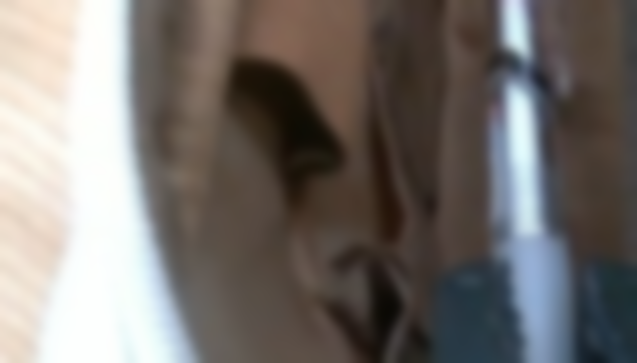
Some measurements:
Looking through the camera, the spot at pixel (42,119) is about 22.8 cm away.
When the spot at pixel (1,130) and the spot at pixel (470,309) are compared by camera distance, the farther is the spot at pixel (1,130).
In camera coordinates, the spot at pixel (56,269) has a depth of 19.8 cm.
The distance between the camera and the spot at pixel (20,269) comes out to 20.1 cm.
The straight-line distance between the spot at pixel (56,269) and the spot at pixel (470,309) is 13.4 cm.
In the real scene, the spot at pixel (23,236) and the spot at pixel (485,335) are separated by 15.1 cm, point to point.
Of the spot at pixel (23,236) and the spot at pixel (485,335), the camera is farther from the spot at pixel (23,236).
